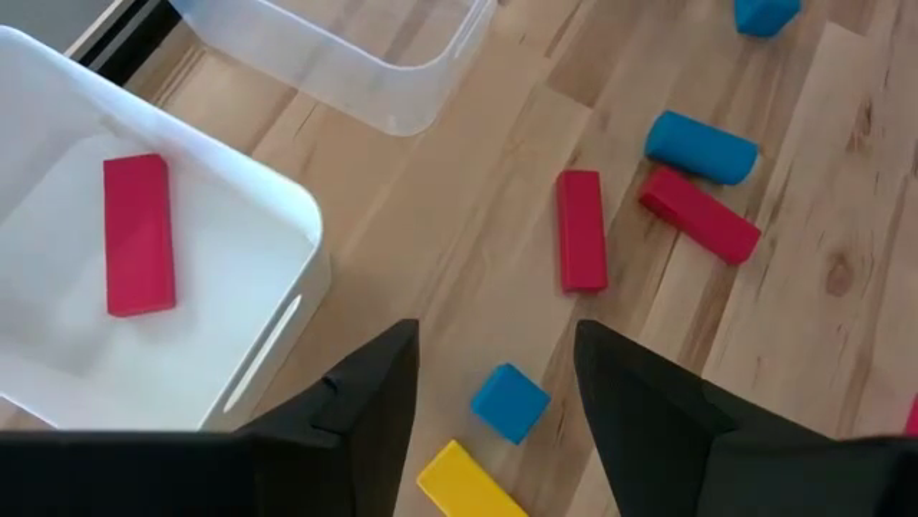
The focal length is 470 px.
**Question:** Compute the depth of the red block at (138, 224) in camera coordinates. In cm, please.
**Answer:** ~25.9 centimetres

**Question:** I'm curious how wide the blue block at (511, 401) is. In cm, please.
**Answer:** ~3.2 centimetres

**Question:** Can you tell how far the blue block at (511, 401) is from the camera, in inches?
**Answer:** ~9.5 inches

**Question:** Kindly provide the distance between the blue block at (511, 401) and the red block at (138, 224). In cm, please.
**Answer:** ~22.9 centimetres

